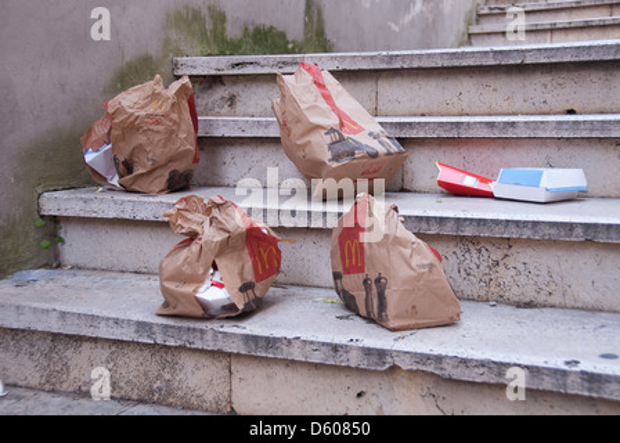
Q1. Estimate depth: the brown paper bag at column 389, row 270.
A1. 142.1 cm

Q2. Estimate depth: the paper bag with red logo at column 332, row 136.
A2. 166.4 cm

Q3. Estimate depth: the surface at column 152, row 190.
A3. 183.5 cm

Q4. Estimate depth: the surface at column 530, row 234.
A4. 151.0 cm

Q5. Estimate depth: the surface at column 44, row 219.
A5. 181.4 cm

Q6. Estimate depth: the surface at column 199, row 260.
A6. 146.2 cm

